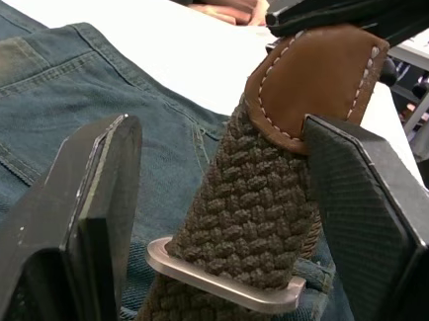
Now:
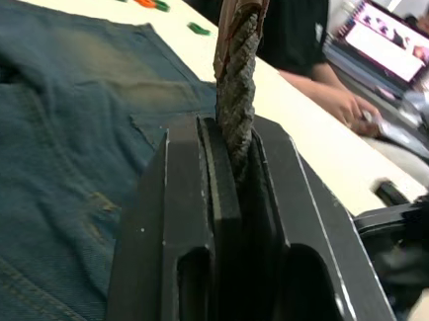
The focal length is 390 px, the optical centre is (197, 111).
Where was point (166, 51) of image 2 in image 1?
out of view
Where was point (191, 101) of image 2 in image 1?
[32, 60]
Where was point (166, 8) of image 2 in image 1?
out of view
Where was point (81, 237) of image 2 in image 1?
out of view
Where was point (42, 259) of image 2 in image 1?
out of view
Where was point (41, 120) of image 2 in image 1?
out of view
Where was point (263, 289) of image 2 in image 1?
on the gripper
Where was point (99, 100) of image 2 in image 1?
out of view
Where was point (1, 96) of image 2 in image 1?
out of view
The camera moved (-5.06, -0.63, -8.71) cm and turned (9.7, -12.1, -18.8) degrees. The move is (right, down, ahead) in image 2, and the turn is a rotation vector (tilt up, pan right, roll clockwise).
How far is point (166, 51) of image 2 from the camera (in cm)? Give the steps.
In image 1: out of view, so can't triangulate
Estimated depth ~ 56.9 cm
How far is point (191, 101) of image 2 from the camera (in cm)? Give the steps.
In image 1: (32, 60)
Lens distortion: small
With the camera's turn undone = (32, 60) rotated by (-9.7, 12.1, 18.8) degrees = (136, 93)
Parallax in x = 136 - 191 = -55 px
Pixels from centre = 136 - 197 = -61 px
Depth = (focal length * move right - pixels from centre * move ahead) / parallax = (390 * (-5.06) - (-61) * (-8.71)) / (-55) = (-1973.4 - 531.31) / (-55) = -2504.71 / (-55) = 45.5 cm
